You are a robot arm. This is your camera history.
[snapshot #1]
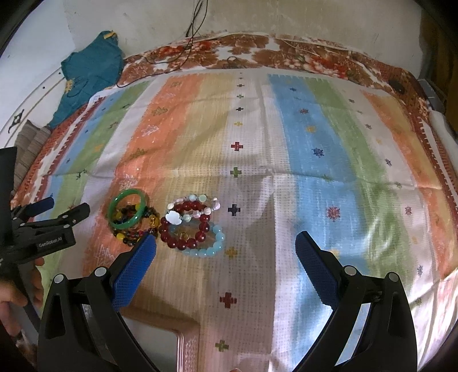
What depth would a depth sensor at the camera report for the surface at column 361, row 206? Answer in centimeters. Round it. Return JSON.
{"result_cm": 21}
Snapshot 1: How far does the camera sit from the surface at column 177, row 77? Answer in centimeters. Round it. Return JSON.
{"result_cm": 47}
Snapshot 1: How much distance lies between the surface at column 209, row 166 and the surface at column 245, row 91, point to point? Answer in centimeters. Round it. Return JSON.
{"result_cm": 25}
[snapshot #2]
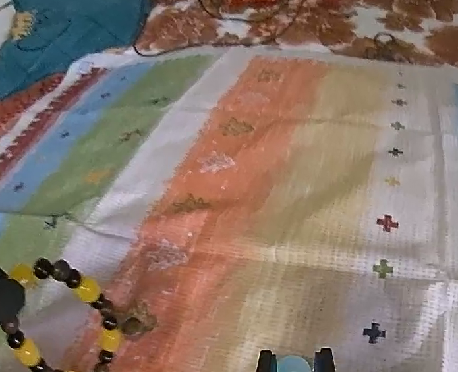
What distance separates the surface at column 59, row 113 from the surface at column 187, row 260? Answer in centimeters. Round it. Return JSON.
{"result_cm": 44}
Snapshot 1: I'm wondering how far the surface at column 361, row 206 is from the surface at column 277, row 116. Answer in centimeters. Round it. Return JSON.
{"result_cm": 23}
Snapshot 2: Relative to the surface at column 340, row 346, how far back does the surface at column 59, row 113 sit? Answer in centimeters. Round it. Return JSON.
{"result_cm": 39}
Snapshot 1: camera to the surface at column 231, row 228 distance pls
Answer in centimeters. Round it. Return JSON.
{"result_cm": 22}
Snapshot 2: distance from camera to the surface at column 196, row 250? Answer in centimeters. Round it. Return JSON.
{"result_cm": 36}
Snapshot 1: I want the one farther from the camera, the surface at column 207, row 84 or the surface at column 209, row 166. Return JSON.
{"result": "surface at column 207, row 84"}
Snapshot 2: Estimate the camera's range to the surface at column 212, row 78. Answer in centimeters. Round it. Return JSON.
{"result_cm": 62}
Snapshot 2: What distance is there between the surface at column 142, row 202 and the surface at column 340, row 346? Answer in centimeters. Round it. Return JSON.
{"result_cm": 25}
